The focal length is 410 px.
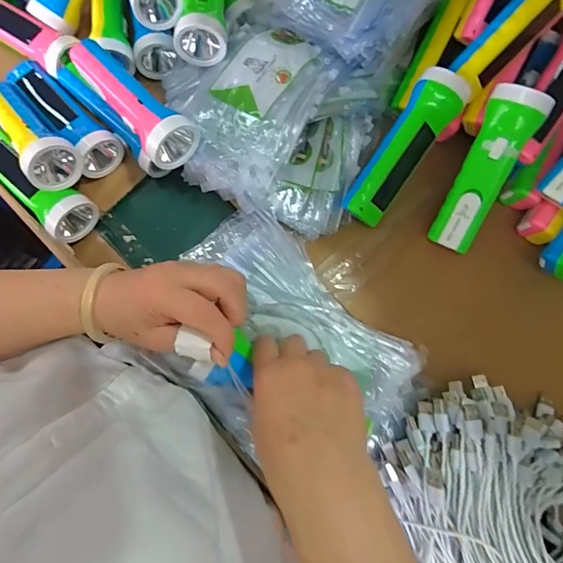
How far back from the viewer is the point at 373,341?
0.391 meters

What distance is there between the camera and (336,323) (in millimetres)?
392

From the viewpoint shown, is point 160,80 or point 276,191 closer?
point 276,191

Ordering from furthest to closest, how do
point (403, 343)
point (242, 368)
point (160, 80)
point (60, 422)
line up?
point (160, 80), point (403, 343), point (242, 368), point (60, 422)

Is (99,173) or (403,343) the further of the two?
(99,173)

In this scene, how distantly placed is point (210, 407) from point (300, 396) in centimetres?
15.7

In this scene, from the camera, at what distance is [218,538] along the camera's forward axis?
277 mm

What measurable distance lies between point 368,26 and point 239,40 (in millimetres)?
141

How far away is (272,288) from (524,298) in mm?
273

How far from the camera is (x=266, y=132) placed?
1.312 feet

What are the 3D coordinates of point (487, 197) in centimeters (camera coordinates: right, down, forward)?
(20.3, -8.4, 41.1)

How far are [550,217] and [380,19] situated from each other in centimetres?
26.3

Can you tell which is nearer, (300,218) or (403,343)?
(403,343)

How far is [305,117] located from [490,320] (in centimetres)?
28.6

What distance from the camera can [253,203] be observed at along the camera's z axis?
1.392 feet

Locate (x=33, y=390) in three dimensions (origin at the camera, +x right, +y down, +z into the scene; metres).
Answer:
(-0.160, 0.069, 0.268)

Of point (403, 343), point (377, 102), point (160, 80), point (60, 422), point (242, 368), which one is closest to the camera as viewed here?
point (60, 422)

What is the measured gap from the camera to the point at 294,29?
0.426m

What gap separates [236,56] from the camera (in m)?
0.430

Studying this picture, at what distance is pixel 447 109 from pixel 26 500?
1.468 ft

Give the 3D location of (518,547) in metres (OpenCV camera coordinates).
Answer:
(0.187, 0.209, 0.348)

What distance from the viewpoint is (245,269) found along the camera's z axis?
41.3cm

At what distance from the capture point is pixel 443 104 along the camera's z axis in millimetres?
402
